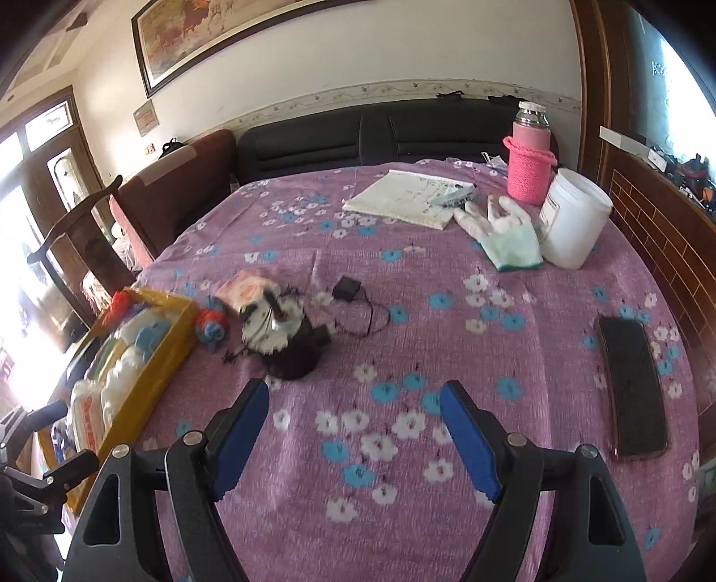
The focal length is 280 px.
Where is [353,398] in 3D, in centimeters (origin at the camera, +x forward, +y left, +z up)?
(22.1, 0.0, -7.4)

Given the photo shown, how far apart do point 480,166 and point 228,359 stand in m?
0.597

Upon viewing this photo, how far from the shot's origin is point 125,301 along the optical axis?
337 mm

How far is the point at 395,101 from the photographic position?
1.207 m

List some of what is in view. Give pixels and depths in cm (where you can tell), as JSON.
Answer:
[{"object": "white tub", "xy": [575, 217], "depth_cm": 22.0}, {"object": "pink-sleeved bottle", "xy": [530, 161], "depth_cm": 33.4}, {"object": "white glove", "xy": [506, 233], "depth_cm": 29.5}, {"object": "dark phone", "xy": [633, 387]}]

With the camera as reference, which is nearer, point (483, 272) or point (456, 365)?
point (456, 365)

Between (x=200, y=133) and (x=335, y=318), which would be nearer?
(x=335, y=318)

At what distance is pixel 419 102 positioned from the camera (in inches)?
44.15

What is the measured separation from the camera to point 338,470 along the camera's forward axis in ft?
0.589

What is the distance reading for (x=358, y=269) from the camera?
33.5cm

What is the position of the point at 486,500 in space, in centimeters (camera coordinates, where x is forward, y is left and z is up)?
(14.2, -9.4, -13.5)

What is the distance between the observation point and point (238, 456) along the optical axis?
0.074m

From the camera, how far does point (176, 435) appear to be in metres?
0.212

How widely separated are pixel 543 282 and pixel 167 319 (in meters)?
0.459

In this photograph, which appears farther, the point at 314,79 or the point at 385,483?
the point at 314,79

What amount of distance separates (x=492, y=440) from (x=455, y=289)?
9.27 inches

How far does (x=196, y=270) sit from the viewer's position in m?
0.395

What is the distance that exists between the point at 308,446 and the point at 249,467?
2.16 inches
